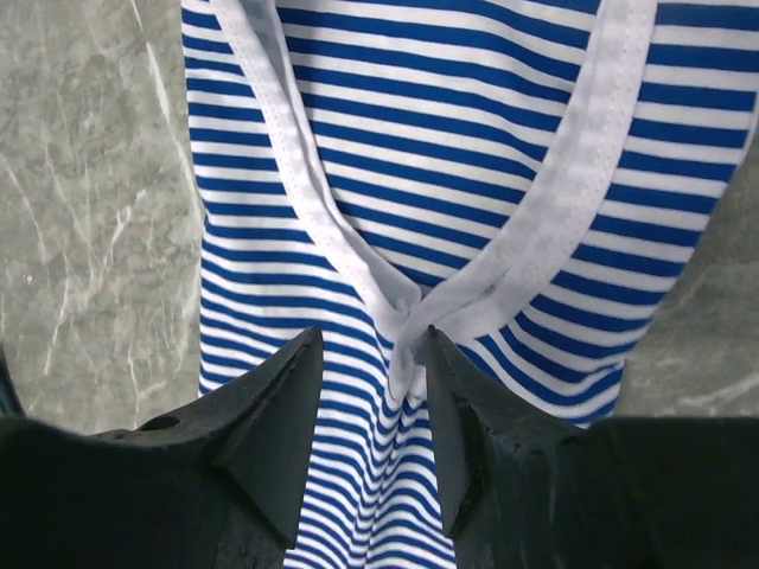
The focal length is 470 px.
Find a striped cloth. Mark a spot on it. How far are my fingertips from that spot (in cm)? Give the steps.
Where the fingertips would meet: pixel (372, 340), depth ≈ 14.9 cm
Striped cloth: pixel (502, 172), depth ≈ 15.9 cm
Forward = object depth - fingertip depth = 15.9 - 14.9 = 1.0 cm
Right of the fingertips ≈ 4.4 cm
Down from the fingertips ≈ -5.6 cm
Distance = √(forward² + right² + down²) = √(1.0² + 4.4² + (-5.6)²) = 7.2 cm
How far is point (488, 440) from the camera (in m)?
0.064
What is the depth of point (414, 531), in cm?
21.9
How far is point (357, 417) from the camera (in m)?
0.209
